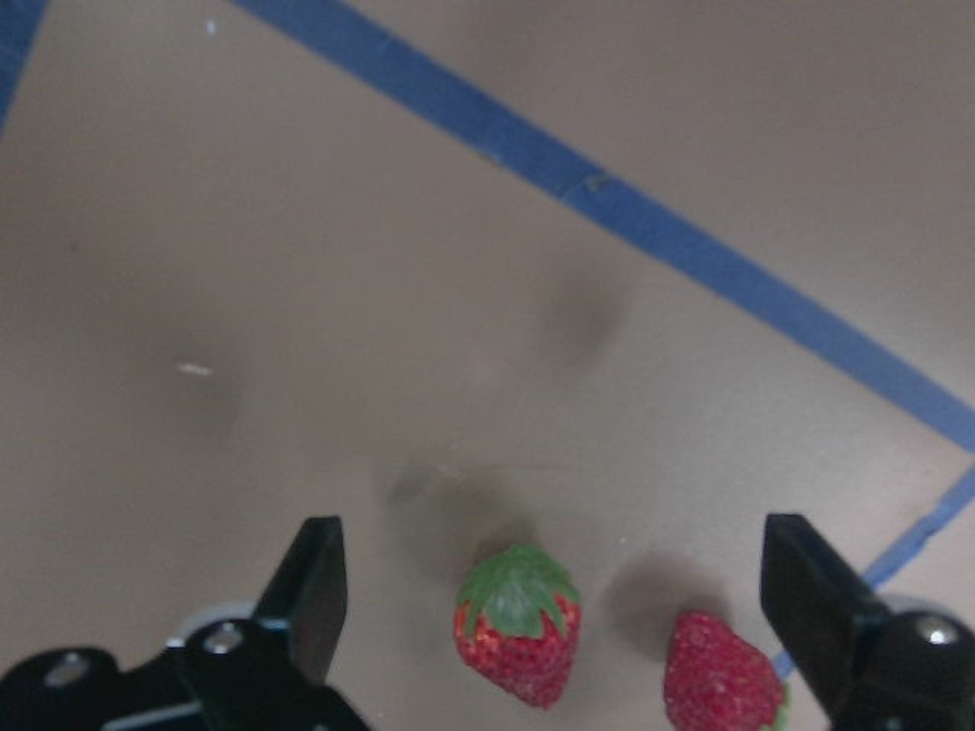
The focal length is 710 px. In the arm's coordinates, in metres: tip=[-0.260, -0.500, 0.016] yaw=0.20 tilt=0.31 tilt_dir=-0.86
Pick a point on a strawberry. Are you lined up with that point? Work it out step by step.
Strawberry: at (515, 616)
Spot straight below the gripper: (538, 492)
Offset right in the picture ~ -0.010 m
Offset up in the picture ~ -0.014 m
Picture right, in the arm's axes = (cos(yaw), sin(yaw)) = (cos(0.20), sin(0.20)) = (0.980, 0.199)
Picture up, in the arm's axes = (-sin(yaw), cos(yaw)) = (-0.199, 0.980)
Move = offset right * picture right + offset up * picture up = -0.010 * (0.980, 0.199) + (-0.014) * (-0.199, 0.980) = (-0.007, -0.016) m
Goal = tip + move = (-0.260, -0.500) + (-0.007, -0.016) = (-0.267, -0.516) m
Length of the move = sqrt((-0.007)**2 + (-0.016)**2) = 0.017 m
Lined up (within 0.02 m)? 0.017 < 0.02, so yes
